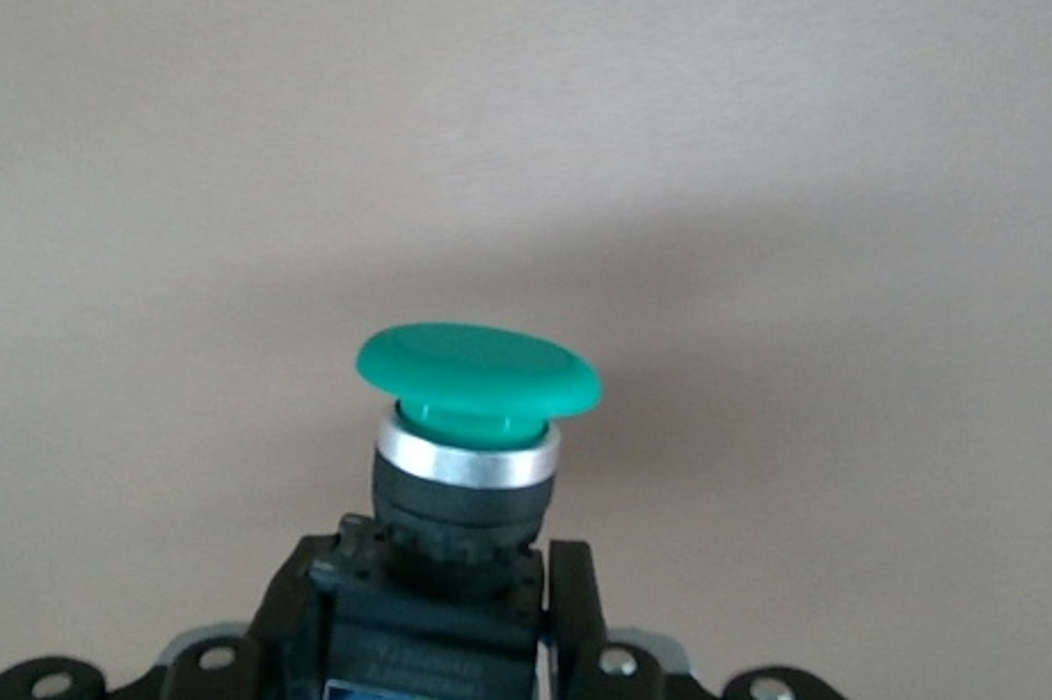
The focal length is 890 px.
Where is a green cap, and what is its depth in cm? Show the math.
Pixel: (479, 387)
Edge pixels: (360, 369), (593, 405)
Size in pixels = sqrt((593 - 360)^2 + (405 - 369)^2) = 236 px
Physical size ≈ 3.7 cm
Distance = focal length * physical size / size in pixels = 890 * 3.7 / 236 = 14.0 cm
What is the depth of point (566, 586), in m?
0.14
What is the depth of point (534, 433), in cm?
13.6
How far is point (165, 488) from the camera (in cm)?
40.5
